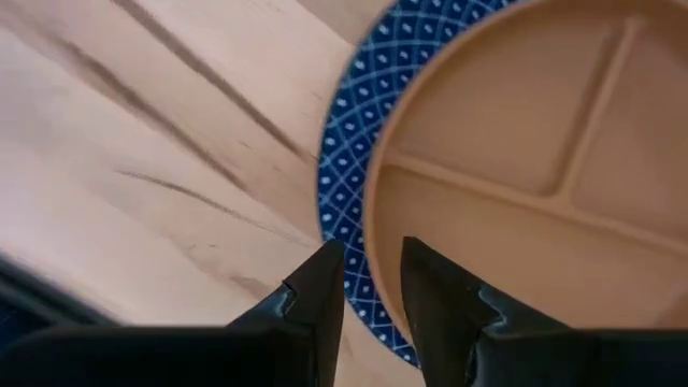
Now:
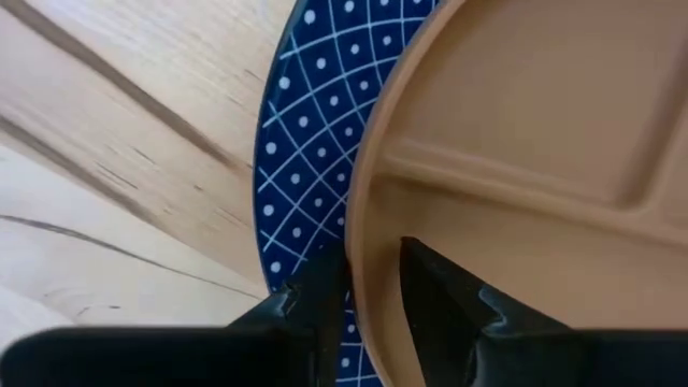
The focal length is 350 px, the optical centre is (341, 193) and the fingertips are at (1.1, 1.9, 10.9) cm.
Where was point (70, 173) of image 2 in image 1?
[196, 154]
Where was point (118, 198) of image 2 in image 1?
[226, 173]
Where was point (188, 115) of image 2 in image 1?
[274, 119]
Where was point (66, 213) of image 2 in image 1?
[189, 179]
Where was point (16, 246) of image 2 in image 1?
[156, 200]
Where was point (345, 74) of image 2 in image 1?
[377, 98]
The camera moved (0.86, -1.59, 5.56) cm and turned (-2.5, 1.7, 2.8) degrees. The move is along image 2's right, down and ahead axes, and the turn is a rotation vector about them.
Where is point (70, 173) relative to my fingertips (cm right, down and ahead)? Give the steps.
In image 1: (196, 154)
Lens distortion: small
Corrected for the turn = (196, 154) rotated by (2.5, -1.7, -2.8) degrees = (181, 145)
Parallax in x = 181 - 70 = 111 px
Pixels from centre = 181 - 341 = -160 px
Depth = (focal length * move right - pixels from centre * move ahead) / parallax = (350 * 0.86 - (-160) * 5.56) / 111 = (301 - (-889.6)) / 111 = 1190.6 / 111 = 10.7 cm
Right of the camera = (x - centre x) * depth / focal length = (70 - 341) * 10.7 / 350 = -8.3 cm
Down from the camera = (y - centre y) * depth / focal length = (173 - 193) * 10.7 / 350 = -0.6 cm
Offset = (right, down, depth) - fingertips = (-8.3, -0.6, 10.7) - (1.1, 1.9, 10.9) = (-9.4, -2.5, -0.2) cm
If I closed now, would that point be between the fingertips? no
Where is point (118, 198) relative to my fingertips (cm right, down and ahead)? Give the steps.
In image 1: (226, 173)
Lens distortion: small
Corrected for the turn = (226, 173) rotated by (2.5, -1.7, -2.8) degrees = (213, 163)
Parallax in x = 213 - 118 = 95 px
Pixels from centre = 213 - 341 = -128 px
Depth = (focal length * move right - pixels from centre * move ahead) / parallax = (350 * 0.86 - (-128) * 5.56) / 95 = (301 - (-711.68)) / 95 = 1012.68 / 95 = 10.7 cm
Right of the camera = (x - centre x) * depth / focal length = (118 - 341) * 10.7 / 350 = -6.8 cm
Down from the camera = (y - centre y) * depth / focal length = (198 - 193) * 10.7 / 350 = 0.2 cm
Offset = (right, down, depth) - fingertips = (-6.8, 0.2, 10.7) - (1.1, 1.9, 10.9) = (-7.9, -1.7, -0.2) cm
If I closed now, would that point be between the fingertips? no
